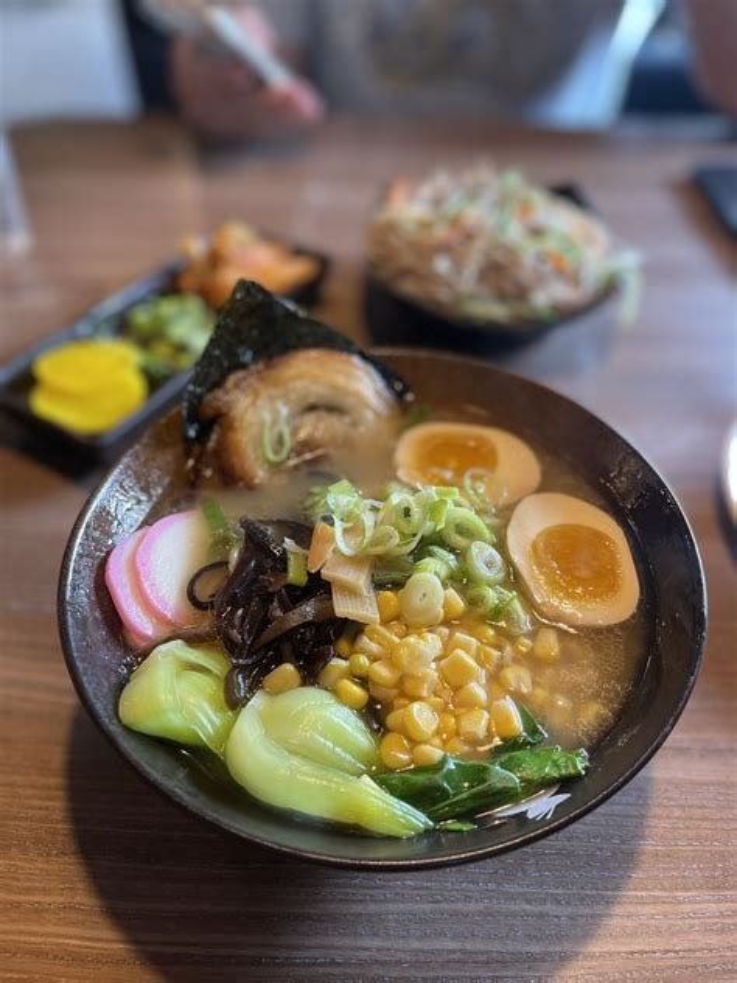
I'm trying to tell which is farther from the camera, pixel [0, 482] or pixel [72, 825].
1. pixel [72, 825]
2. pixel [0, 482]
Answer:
2
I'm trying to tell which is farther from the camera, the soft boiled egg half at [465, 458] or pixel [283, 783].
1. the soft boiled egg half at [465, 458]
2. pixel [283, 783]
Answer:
1
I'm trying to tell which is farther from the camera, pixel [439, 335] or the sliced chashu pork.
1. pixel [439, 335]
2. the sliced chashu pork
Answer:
1
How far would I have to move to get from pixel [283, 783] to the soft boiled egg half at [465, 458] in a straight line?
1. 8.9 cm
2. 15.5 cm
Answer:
2
